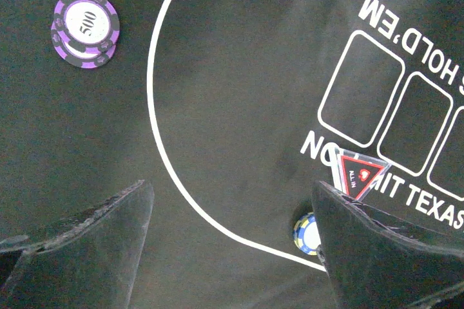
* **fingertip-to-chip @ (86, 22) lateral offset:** left 10 centimeters
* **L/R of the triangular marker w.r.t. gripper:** right
